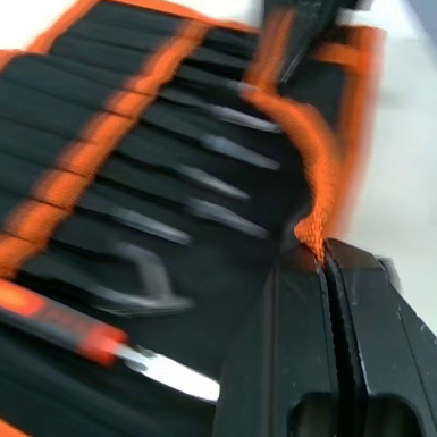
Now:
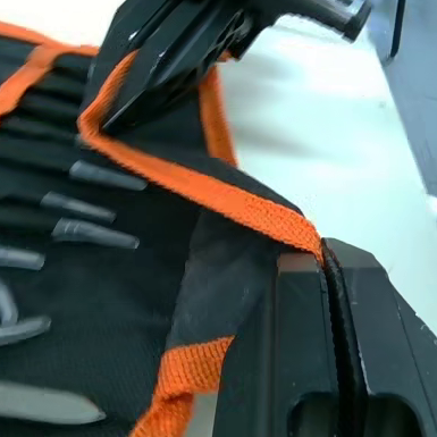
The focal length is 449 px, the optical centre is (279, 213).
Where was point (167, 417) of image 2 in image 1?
hidden
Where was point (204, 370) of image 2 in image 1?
hidden
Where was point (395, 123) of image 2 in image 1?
[432, 55]
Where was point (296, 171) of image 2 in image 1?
hidden
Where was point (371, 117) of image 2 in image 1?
[409, 52]
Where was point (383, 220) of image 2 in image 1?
out of view
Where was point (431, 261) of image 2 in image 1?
out of view
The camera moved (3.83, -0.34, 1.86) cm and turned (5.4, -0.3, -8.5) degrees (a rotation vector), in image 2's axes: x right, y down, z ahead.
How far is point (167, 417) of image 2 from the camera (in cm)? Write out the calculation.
Match in image 1: hidden, so can't triangulate
Estimated depth ≈ 11.1 cm
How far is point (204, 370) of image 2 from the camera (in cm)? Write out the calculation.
Match in image 1: hidden, so can't triangulate
Estimated depth ≈ 10.5 cm
